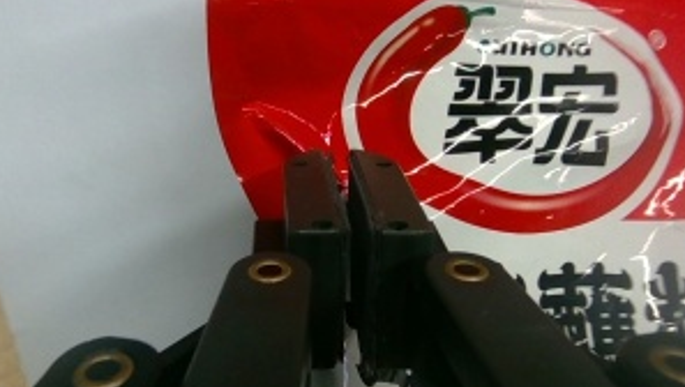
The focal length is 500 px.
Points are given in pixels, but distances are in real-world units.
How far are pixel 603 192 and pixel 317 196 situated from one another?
0.105m

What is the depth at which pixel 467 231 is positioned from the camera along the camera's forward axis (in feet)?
0.486

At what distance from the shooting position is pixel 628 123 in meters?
0.169

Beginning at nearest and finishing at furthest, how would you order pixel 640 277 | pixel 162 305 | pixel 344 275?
pixel 344 275, pixel 162 305, pixel 640 277

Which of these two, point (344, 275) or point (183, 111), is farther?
point (183, 111)

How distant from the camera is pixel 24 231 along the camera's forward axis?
13.0 cm

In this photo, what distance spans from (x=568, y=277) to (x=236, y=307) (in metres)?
0.111

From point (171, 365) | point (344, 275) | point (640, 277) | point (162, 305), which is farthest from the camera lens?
point (640, 277)

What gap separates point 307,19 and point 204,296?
92 millimetres

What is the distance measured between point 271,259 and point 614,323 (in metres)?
0.108

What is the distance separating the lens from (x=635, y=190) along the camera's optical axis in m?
0.162

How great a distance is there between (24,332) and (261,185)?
7.3 centimetres

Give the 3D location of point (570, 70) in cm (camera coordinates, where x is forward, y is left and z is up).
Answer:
(17.1, -7.4, 4.0)

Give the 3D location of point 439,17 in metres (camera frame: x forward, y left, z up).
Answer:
(0.169, -0.031, 0.057)

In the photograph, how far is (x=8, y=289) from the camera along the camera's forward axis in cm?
12.4

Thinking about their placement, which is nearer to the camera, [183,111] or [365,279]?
[365,279]

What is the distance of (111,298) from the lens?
0.412ft

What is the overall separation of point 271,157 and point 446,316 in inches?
3.39

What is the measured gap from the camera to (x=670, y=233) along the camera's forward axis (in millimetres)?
156

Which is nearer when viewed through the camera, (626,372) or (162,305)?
(626,372)

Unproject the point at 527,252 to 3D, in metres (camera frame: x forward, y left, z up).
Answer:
(0.148, -0.053, -0.017)

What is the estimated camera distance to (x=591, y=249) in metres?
0.151

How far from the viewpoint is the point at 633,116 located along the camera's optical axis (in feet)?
0.558
